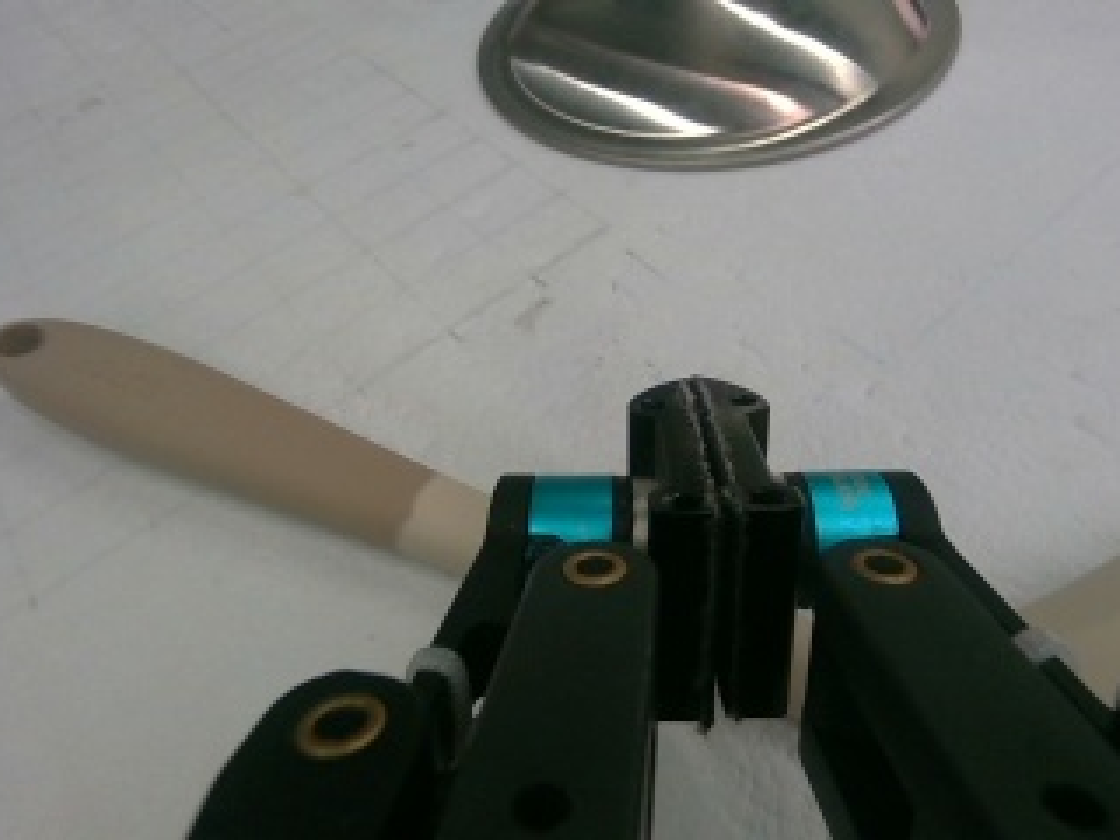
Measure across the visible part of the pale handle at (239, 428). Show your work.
Actual span ≈ 2.1 cm
Edges: (219, 483), (254, 388)
Apparent span = √((254 - 219)² + (483 - 388)²) = 101 px
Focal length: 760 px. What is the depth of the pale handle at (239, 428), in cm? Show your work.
Distance = focal length × actual span / apparent span = 760 × 2.1 / 101 = 15.8 cm
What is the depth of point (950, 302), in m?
0.160
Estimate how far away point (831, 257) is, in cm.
17.3
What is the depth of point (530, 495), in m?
0.083
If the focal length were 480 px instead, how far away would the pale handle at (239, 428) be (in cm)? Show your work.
Distance = focal length × actual span / apparent span = 480 × 2.1 / 101 = 10.0 cm
